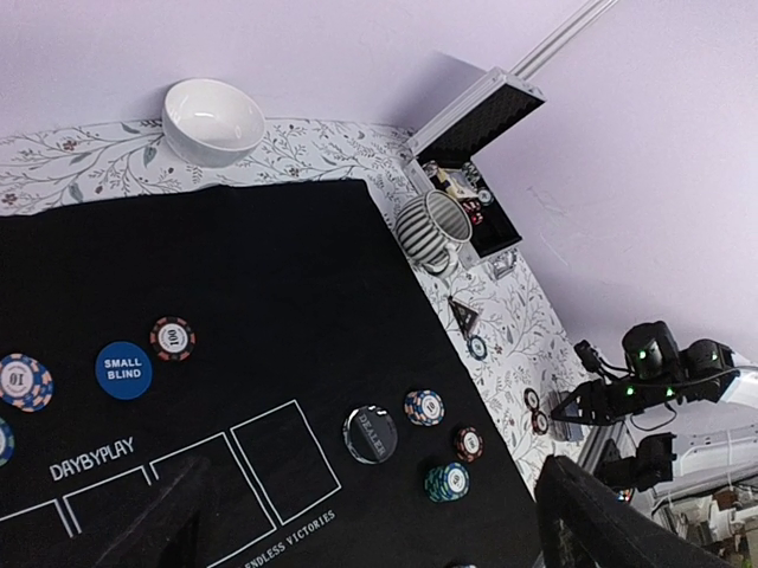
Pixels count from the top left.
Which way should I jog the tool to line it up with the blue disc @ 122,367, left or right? Hmm, left.
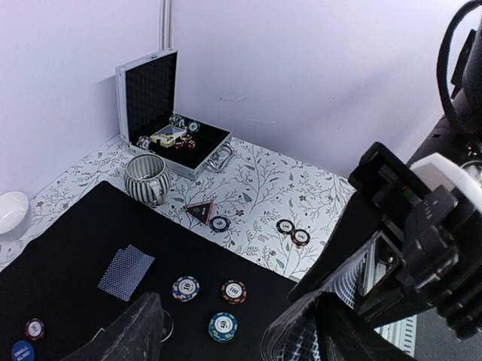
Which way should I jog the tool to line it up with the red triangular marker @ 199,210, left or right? Hmm, left.
